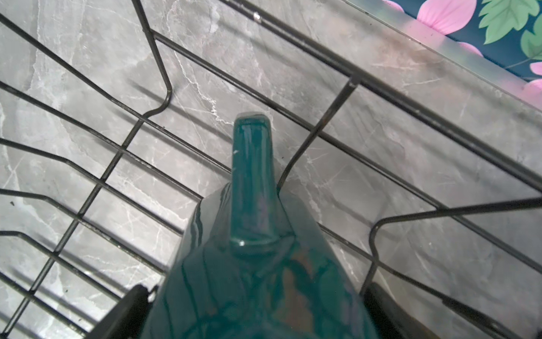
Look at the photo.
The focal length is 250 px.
please estimate depth for the spot at pixel column 16, row 255
Answer: approx. 0.175 meters
Depth of the spot at pixel column 446, row 187 from the viewer?
Answer: approx. 0.222 meters
What's the distance from my viewpoint to the spot at pixel column 349, row 9?
Answer: approx. 0.230 meters
What is the distance between the spot at pixel column 530, row 25 and the spot at pixel column 446, row 187, measured point to point?
Answer: approx. 0.147 meters
The spot at pixel column 530, row 25 or the spot at pixel column 60, row 266: which one is farther away from the camera?
Answer: the spot at pixel column 530, row 25
